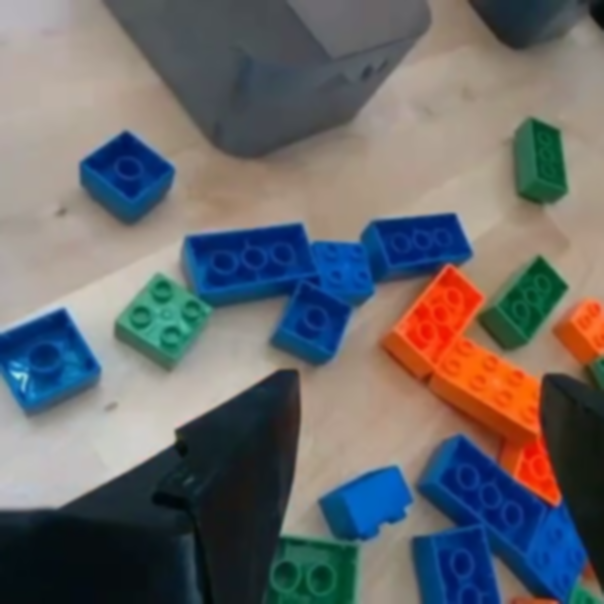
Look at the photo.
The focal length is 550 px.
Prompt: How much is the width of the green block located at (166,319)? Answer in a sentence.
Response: From the image, the width of the green block located at (166,319) is estimated at 0.032 metres.

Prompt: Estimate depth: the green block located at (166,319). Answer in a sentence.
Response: Looking through the camera, the green block located at (166,319) is about 0.253 metres away.

